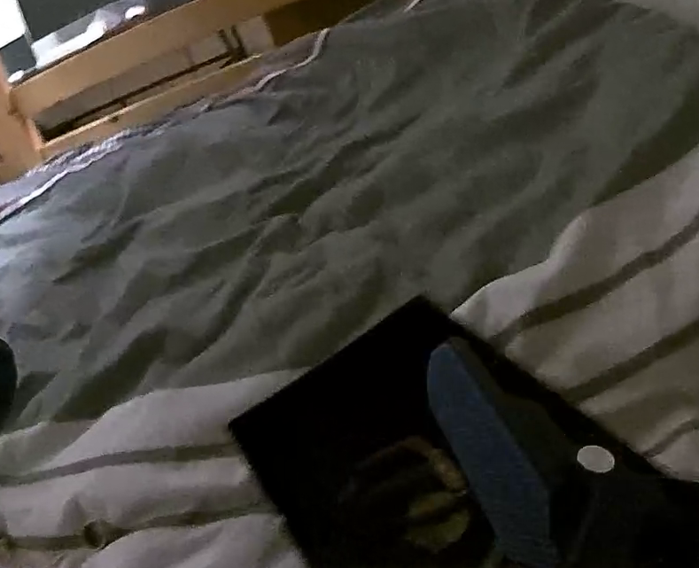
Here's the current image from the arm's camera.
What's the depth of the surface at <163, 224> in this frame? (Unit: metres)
0.52 m
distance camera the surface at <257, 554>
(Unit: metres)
0.25 m
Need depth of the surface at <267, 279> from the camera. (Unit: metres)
0.41 m
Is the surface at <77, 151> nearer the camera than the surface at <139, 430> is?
no
